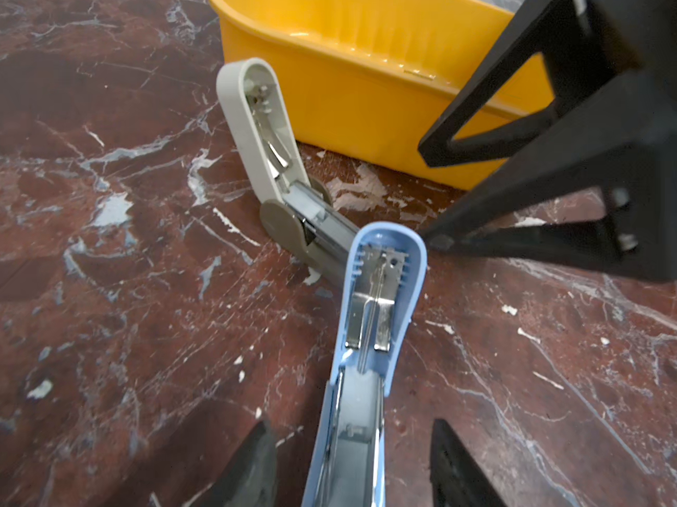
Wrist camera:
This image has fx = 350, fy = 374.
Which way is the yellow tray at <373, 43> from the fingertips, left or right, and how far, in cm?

About 2.2cm right.

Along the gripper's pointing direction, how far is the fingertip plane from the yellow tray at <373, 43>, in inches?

About 11.2in.

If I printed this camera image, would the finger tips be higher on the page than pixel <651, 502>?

Yes.

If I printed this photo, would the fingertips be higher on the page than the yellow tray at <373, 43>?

No.

